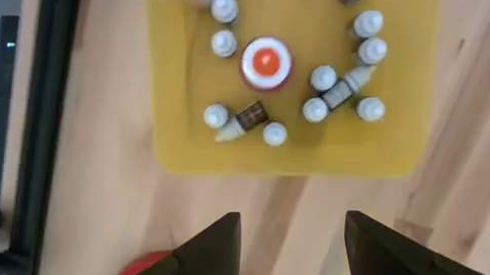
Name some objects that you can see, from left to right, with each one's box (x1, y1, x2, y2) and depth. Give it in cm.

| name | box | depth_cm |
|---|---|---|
| small white-capped bottle | [203, 104, 229, 128] | 23.9 |
| small white-capped bottle | [211, 29, 238, 58] | 22.7 |
| small white-capped bottle | [216, 101, 270, 142] | 26.1 |
| small white-capped bottle | [263, 121, 288, 147] | 24.3 |
| small white-capped bottle | [303, 98, 329, 123] | 23.9 |
| small white-capped bottle | [311, 66, 337, 92] | 23.3 |
| small white-capped bottle | [320, 66, 376, 111] | 25.5 |
| small white-capped bottle | [352, 10, 384, 38] | 22.3 |
| small white-capped bottle | [355, 97, 386, 122] | 23.7 |
| small white-capped bottle | [356, 37, 388, 66] | 22.6 |

